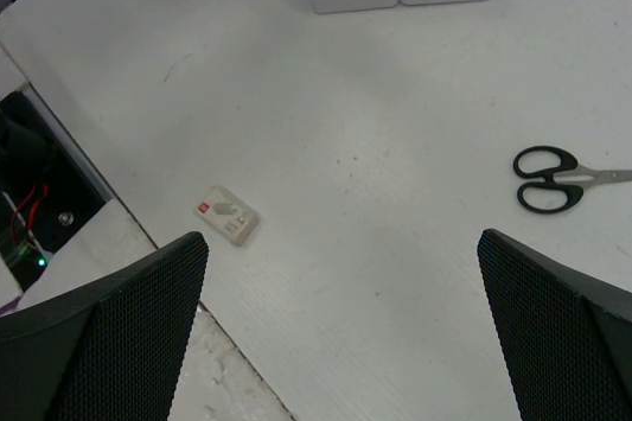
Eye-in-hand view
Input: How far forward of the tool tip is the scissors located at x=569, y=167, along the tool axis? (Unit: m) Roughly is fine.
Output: Still 0.17 metres.
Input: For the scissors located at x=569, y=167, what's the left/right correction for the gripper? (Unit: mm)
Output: 187 millimetres to the right, more or less.
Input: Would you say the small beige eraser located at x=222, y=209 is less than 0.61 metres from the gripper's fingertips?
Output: Yes
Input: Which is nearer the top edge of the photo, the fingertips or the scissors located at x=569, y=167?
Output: The scissors located at x=569, y=167 is closer to the top edge than the fingertips.
